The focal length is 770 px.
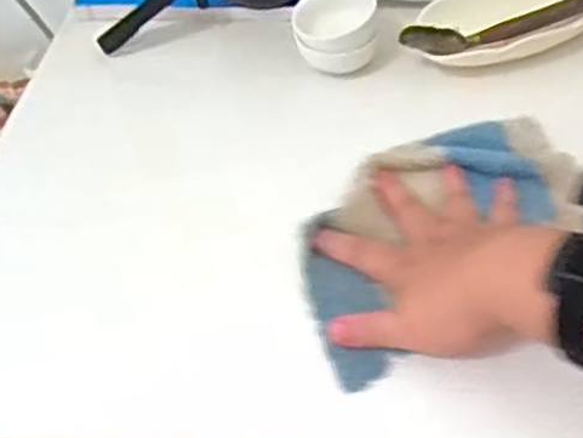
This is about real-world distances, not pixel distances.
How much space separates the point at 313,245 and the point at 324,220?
2.1 cm

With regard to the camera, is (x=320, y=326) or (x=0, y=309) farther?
(x=0, y=309)

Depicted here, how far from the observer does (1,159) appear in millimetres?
581

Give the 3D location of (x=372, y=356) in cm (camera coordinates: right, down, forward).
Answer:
(4.5, 7.6, 42.4)

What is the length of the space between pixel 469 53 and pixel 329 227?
18.4 cm

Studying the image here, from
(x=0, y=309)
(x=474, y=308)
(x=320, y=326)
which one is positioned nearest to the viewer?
(x=474, y=308)

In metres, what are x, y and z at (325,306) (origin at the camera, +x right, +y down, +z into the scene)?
(0.021, 0.052, 0.457)

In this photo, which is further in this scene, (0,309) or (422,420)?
(0,309)

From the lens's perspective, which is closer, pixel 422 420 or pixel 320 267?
pixel 422 420

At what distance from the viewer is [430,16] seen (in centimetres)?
58.3

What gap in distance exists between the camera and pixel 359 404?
41.4 cm

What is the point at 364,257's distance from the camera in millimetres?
452

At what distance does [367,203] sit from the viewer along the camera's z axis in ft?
1.593

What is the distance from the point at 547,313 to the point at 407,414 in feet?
0.357

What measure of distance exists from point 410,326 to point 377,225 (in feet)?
0.276

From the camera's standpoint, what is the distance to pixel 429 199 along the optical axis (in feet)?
1.583

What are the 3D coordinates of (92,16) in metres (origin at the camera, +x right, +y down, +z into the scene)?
(-0.151, -0.159, 0.673)

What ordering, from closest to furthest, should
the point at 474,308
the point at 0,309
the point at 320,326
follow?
the point at 474,308 < the point at 320,326 < the point at 0,309

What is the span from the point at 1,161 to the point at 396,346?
31.7 centimetres

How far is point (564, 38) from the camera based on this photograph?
1.825 ft

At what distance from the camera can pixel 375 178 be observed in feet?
1.637

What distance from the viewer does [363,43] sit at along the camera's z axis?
0.575 m

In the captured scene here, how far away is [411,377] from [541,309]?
102 millimetres
